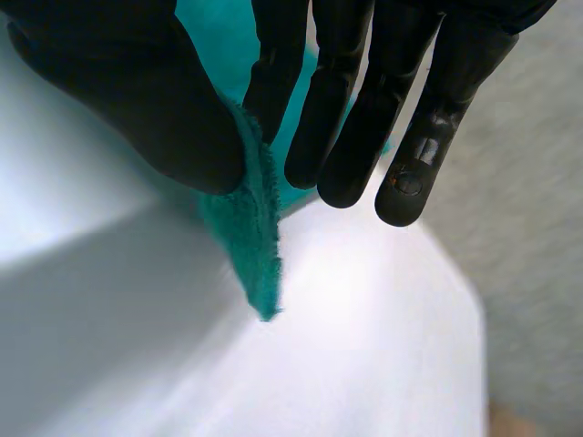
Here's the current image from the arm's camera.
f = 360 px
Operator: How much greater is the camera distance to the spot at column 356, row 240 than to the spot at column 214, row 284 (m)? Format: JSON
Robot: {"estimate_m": 0.182}
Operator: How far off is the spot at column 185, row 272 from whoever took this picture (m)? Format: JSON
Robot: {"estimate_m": 0.236}
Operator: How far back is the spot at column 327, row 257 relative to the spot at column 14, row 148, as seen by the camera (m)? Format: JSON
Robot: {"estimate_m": 0.167}
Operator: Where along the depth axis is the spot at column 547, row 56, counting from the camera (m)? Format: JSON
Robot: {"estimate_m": 0.486}
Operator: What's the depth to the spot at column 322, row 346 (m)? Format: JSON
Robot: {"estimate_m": 0.293}
